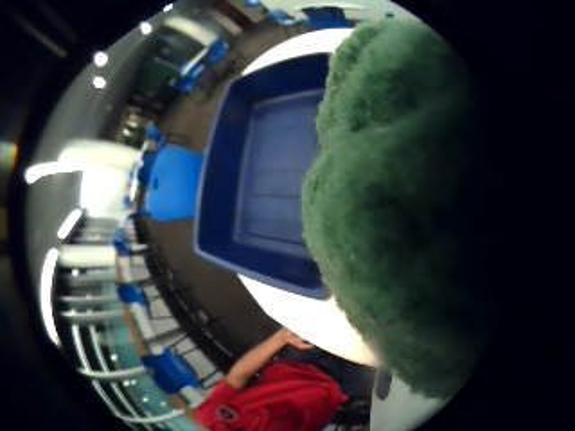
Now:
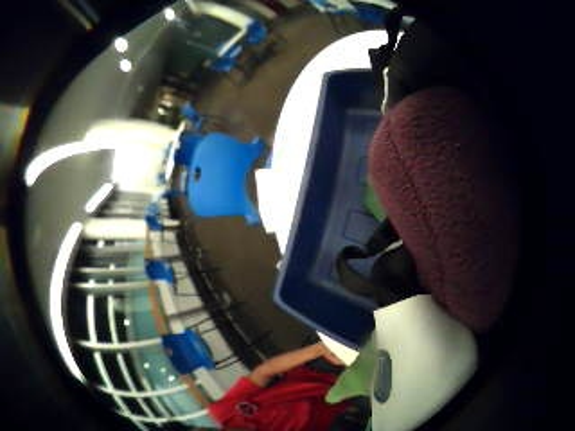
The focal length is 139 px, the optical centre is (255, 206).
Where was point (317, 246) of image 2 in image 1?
[234, 211]
